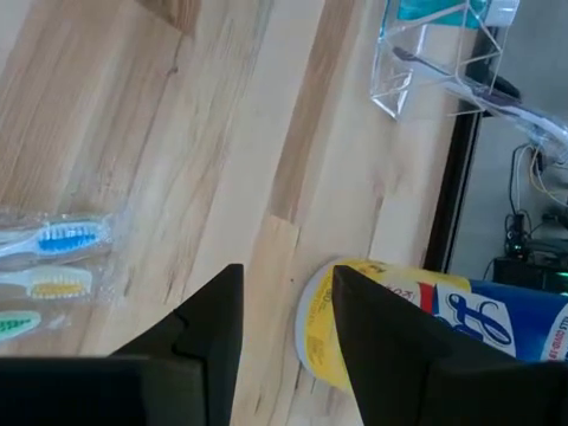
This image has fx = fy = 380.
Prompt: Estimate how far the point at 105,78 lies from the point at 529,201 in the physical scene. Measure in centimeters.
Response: Approx. 352.5 centimetres.

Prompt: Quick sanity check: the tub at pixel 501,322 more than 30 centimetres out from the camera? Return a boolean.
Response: False

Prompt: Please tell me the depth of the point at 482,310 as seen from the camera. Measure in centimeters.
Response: Approx. 21.9 centimetres.

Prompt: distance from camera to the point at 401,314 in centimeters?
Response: Approx. 7.5 centimetres.

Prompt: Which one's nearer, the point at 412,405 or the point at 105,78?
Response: The point at 412,405.

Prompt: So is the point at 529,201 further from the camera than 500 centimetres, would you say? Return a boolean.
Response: False

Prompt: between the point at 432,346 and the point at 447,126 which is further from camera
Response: The point at 447,126.

